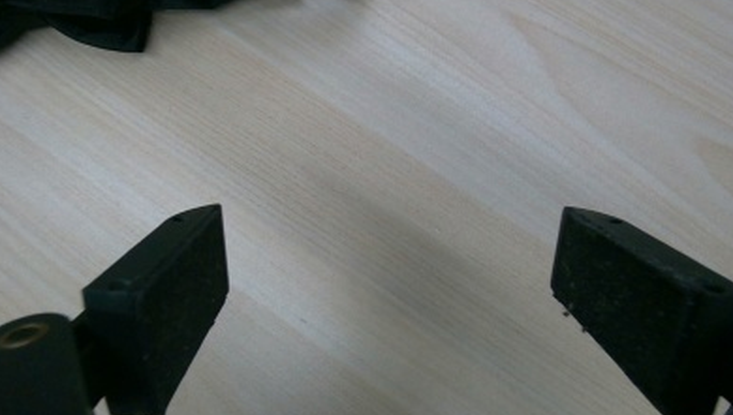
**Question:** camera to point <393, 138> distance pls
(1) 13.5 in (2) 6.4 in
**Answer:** (2) 6.4 in

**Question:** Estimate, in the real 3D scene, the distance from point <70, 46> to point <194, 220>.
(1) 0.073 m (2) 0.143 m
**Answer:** (2) 0.143 m

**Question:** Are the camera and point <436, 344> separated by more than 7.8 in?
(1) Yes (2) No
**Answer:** (2) No

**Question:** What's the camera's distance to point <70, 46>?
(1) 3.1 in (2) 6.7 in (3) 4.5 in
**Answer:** (2) 6.7 in

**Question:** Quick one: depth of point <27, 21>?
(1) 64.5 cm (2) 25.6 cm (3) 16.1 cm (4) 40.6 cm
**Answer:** (3) 16.1 cm

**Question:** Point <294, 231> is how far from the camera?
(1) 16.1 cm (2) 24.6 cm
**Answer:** (1) 16.1 cm

